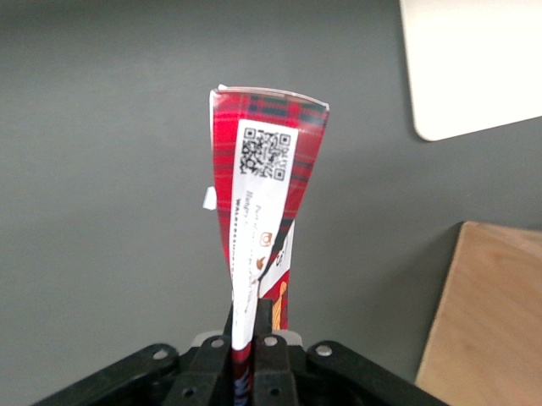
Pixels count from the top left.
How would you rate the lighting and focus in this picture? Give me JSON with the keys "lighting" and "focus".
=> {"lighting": "adequate, with a bright area at the upper right", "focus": "slightly soft"}
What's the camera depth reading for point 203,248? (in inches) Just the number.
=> 22.9
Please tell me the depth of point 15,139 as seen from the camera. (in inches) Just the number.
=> 20.4
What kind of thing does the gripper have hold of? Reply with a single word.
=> Package
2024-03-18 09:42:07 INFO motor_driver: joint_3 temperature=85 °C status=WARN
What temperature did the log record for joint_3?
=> 85 °C
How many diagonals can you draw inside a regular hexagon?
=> Nine diagonals
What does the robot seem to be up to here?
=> Picking up or moving an item
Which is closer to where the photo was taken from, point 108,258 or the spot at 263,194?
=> spot at 263,194
